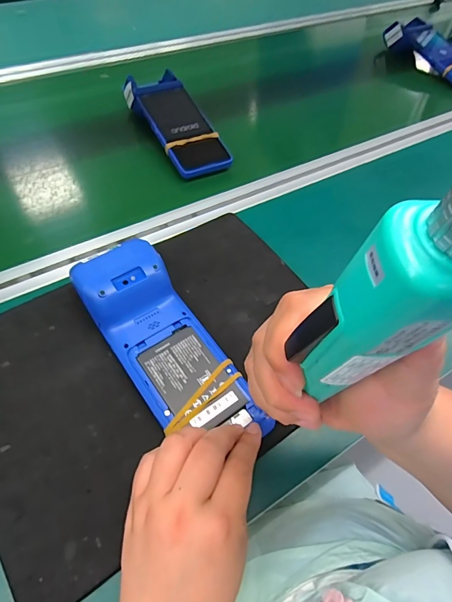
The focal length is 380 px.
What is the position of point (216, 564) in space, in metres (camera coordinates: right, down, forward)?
(-0.006, 0.154, 0.219)

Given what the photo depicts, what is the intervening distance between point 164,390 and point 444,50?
89.8cm

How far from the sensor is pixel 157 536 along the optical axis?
0.746ft

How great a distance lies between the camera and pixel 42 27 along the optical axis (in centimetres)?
91.5

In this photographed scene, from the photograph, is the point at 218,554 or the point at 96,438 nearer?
the point at 218,554

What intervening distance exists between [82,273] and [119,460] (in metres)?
0.164

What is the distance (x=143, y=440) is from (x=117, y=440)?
0.021m

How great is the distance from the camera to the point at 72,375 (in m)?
0.338

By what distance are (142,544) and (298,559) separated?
0.486 ft

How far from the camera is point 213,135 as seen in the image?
541 mm

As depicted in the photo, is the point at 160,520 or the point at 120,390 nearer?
the point at 160,520

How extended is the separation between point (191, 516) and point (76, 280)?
22.1cm

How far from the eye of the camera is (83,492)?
28.7 cm

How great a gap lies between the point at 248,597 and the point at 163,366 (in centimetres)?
19.3

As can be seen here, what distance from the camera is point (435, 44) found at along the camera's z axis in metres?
0.778

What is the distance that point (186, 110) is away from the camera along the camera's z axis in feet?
1.842

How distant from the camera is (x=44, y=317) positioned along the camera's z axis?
0.370m

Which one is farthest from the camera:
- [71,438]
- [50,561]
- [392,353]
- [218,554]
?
[71,438]

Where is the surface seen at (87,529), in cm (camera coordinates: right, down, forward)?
(-10.1, 16.7, 27.4)

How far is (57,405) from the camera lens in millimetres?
321

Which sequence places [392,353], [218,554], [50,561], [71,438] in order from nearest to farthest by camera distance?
1. [392,353]
2. [218,554]
3. [50,561]
4. [71,438]

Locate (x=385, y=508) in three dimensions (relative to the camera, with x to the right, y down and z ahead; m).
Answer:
(0.158, 0.206, 0.372)

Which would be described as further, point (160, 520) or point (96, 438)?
point (96, 438)
